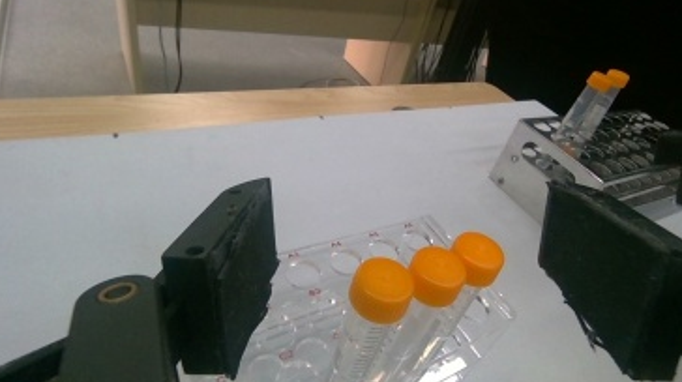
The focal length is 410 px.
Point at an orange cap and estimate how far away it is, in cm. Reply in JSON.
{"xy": [383, 285], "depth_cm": 13.5}
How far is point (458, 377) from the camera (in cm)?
23.7
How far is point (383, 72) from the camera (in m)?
2.141
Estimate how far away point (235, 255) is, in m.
0.075
